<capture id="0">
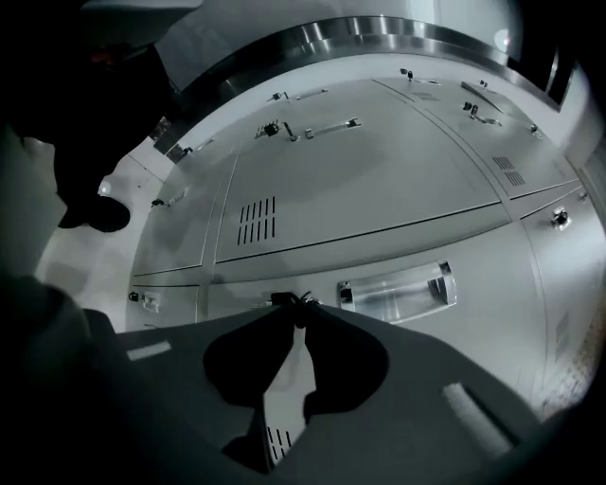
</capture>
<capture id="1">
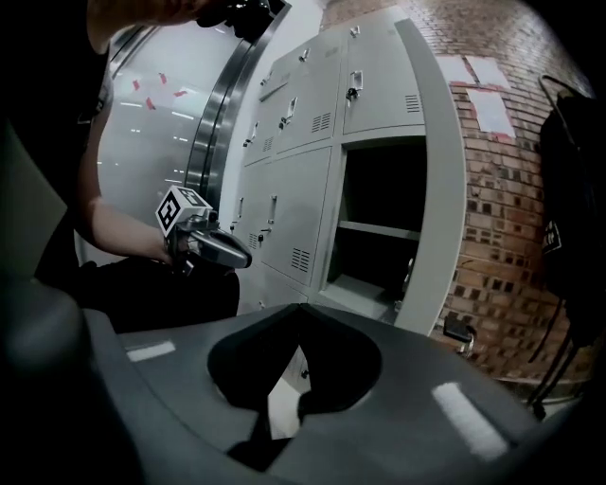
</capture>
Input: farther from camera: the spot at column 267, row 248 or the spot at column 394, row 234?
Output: The spot at column 267, row 248 is the more distant one.
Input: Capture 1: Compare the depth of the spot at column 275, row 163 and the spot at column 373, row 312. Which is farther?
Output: The spot at column 275, row 163, by depth.
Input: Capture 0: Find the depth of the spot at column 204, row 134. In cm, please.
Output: I'd say 47.1 cm.
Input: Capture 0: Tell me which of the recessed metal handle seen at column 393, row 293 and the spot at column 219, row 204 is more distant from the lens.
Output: The spot at column 219, row 204 is the more distant one.
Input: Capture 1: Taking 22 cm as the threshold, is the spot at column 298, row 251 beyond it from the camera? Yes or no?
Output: yes
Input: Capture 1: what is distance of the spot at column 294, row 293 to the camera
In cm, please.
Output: Roughly 45.8 cm.
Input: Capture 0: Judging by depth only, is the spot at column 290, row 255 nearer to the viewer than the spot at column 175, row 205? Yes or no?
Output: yes
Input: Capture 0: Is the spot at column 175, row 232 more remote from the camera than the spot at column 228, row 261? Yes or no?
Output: yes
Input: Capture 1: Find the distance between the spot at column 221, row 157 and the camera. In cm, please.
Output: 66.6 cm.
